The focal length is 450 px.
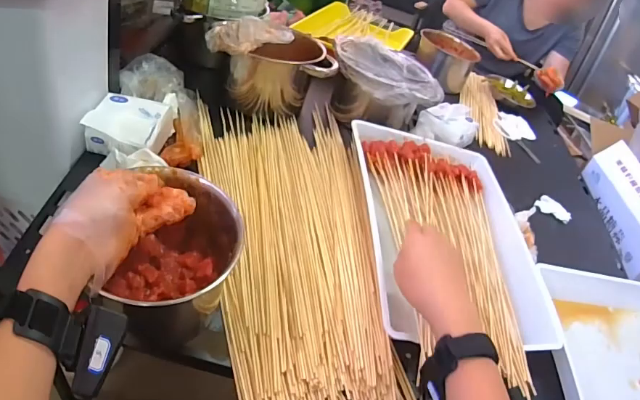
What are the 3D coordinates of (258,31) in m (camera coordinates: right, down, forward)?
(-0.087, -0.257, 0.640)

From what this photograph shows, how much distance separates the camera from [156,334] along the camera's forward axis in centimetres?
41.3

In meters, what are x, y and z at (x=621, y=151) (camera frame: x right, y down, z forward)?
(0.869, -0.161, 1.066)

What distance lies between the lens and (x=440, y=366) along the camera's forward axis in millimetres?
354

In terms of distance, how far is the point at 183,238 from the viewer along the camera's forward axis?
0.458 m

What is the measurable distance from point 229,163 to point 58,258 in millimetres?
341

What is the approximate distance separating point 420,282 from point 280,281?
0.501 ft

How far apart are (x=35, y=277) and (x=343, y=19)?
1.062 metres

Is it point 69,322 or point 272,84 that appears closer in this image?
point 69,322

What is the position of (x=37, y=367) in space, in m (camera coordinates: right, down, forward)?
(-0.188, 0.110, 0.241)

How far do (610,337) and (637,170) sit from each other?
676 millimetres

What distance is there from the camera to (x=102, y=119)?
549mm

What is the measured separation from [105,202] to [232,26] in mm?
483

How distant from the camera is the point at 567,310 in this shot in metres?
0.592

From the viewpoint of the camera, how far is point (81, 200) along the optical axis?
0.297m

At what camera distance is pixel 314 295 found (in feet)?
1.535

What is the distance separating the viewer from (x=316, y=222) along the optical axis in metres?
0.550

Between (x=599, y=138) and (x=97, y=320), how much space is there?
4.365 feet

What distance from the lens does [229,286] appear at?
0.456 metres
